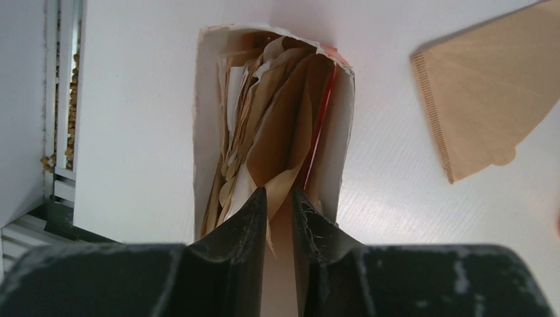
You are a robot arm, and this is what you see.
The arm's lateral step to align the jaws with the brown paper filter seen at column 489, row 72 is 15.3 cm to the right.
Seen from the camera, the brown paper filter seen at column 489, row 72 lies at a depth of 20.4 cm.
